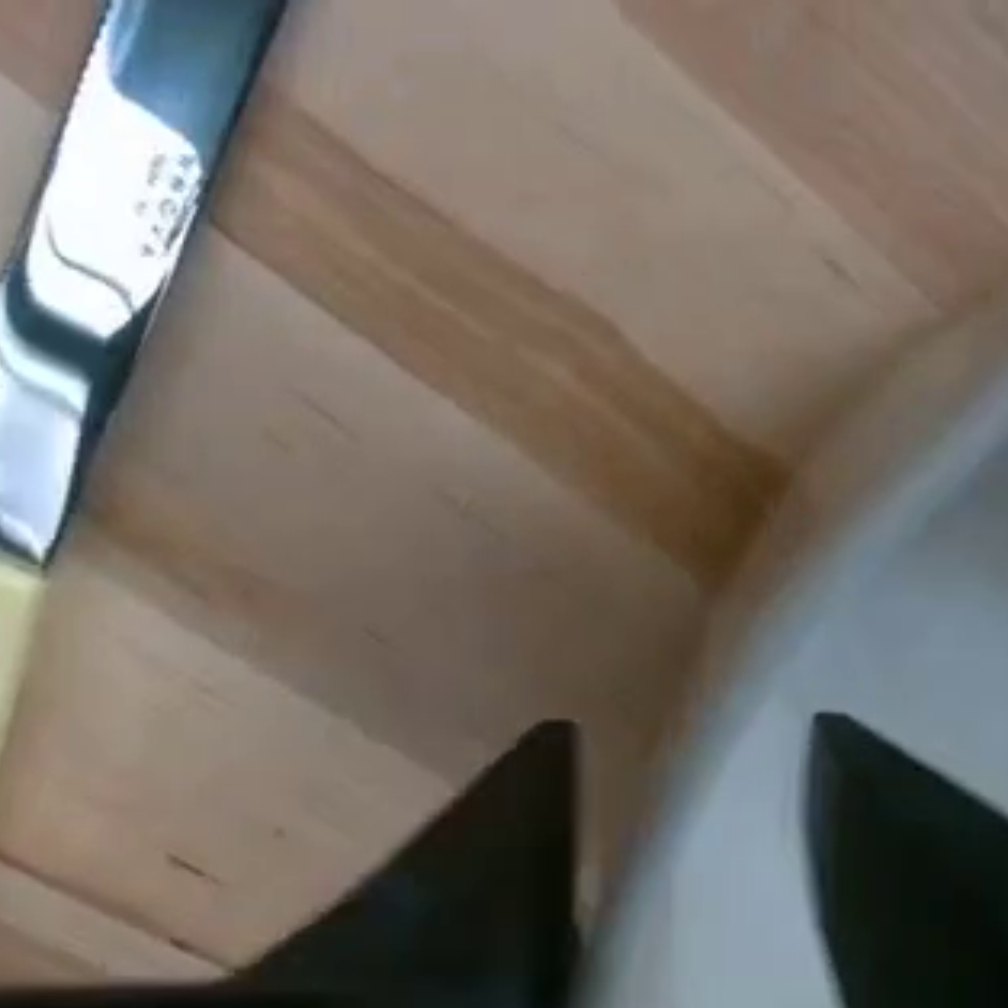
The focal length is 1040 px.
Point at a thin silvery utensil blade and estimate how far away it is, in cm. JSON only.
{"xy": [194, 65], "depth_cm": 9.9}
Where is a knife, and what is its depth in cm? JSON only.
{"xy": [14, 454], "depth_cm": 11.3}
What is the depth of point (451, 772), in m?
0.136
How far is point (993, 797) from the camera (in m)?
0.141
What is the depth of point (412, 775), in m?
0.136
